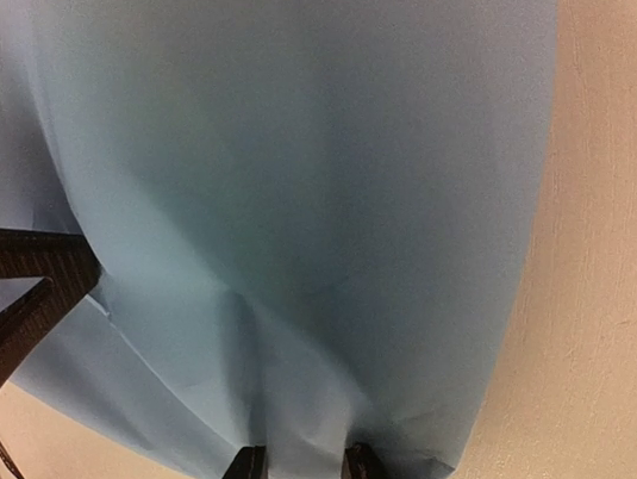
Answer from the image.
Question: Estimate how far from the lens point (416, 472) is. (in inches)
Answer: 3.4 inches

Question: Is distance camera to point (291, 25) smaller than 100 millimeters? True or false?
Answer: true

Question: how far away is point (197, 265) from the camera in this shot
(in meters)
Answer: 0.097 meters

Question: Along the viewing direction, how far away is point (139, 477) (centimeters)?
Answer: 14.6 centimeters

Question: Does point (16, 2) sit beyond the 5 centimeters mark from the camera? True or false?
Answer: true

